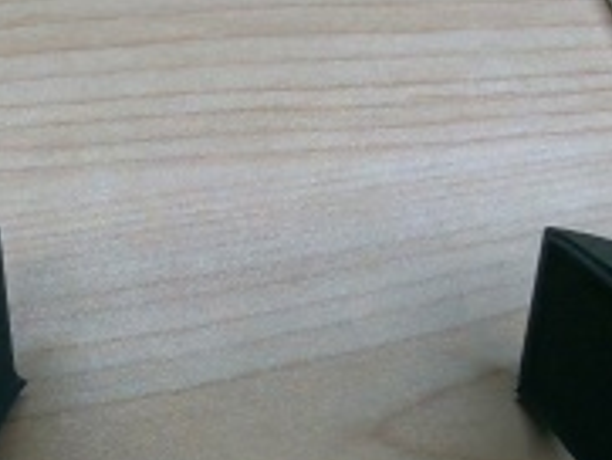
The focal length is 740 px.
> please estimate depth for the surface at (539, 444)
0.103 m
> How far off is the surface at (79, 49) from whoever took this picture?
0.129 m
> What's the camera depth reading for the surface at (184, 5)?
0.137 m
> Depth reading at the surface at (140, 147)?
0.120 m
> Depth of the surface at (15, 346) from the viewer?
0.101 m
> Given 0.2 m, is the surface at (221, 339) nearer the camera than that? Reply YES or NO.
YES
